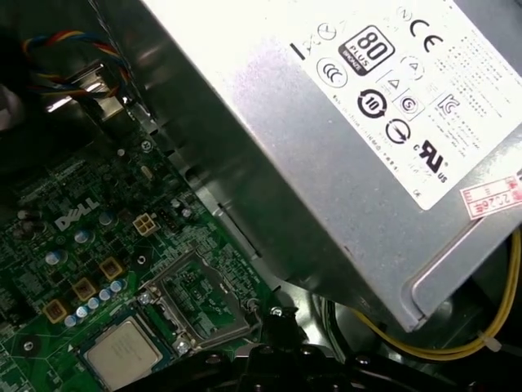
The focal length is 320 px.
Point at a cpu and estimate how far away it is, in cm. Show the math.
Location: (122, 352)
Edge pixels: (98, 374), (147, 337)
Apparent span = sqrt((147 - 98)^2 + (374 - 337)^2) = 61 px
Real span ≈ 3.3 cm
Depth = focal length * real span / apparent span = 320 * 3.3 / 61 = 17.3 cm
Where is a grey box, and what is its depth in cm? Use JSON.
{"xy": [343, 139], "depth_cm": 6.8}
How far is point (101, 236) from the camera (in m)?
0.19
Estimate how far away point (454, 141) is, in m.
0.07
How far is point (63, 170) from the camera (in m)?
0.20
